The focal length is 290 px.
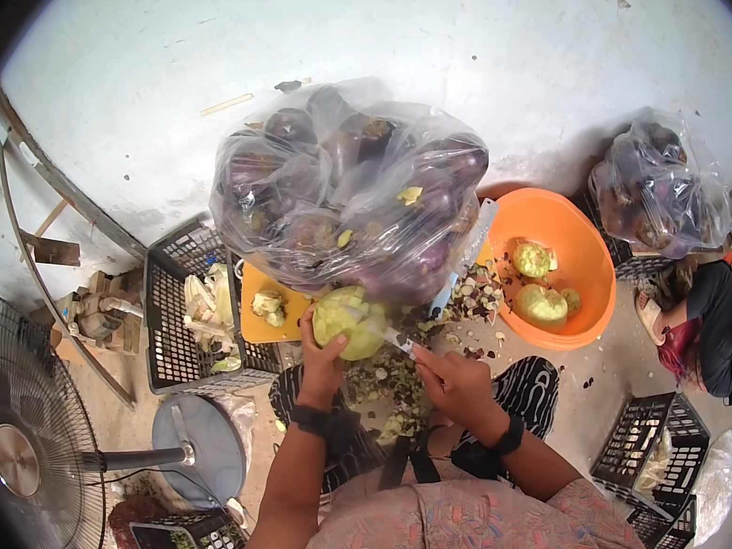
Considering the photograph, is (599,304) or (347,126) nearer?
(347,126)

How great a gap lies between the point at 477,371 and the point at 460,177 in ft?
0.914

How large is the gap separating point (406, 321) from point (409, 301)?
0.053 metres

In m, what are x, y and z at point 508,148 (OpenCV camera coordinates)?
(0.435, -0.404, 0.765)

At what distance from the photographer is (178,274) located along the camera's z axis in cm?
86.6

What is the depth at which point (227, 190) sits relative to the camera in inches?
14.29

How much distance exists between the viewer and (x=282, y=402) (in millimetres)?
420

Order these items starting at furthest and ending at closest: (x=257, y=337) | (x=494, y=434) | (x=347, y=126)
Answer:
1. (x=257, y=337)
2. (x=347, y=126)
3. (x=494, y=434)

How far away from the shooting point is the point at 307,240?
38.5 centimetres

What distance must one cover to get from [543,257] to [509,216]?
193 millimetres

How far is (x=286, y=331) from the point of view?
59.3 cm

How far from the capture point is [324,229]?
40.7cm

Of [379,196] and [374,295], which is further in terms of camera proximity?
[374,295]

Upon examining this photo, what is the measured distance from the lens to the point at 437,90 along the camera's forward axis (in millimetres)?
569

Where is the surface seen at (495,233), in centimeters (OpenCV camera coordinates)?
(43.4, -14.2, 90.4)

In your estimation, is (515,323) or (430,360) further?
(515,323)

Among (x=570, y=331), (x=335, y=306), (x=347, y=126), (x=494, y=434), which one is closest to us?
(x=494, y=434)

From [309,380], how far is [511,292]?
2.455 ft

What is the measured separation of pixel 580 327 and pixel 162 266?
1339 mm

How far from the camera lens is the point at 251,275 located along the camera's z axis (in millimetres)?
633

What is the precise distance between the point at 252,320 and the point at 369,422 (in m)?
0.449

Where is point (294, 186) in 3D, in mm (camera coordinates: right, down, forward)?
(-105, -128, 401)

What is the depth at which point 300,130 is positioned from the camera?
48.0cm
